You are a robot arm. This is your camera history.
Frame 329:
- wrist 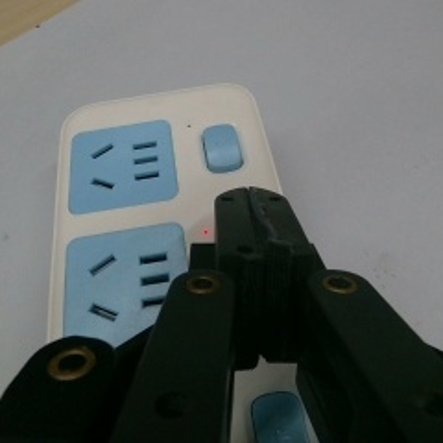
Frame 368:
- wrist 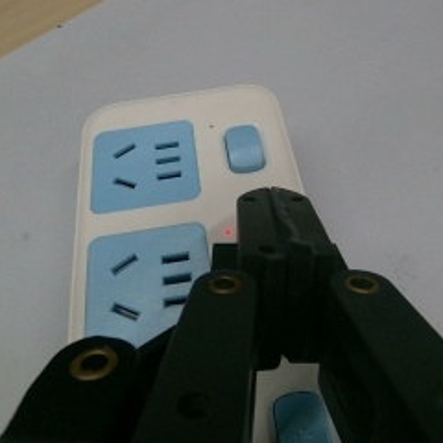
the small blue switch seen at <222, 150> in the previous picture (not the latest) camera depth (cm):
13
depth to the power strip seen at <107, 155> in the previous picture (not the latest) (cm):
13
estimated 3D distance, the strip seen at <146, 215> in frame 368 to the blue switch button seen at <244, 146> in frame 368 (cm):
4
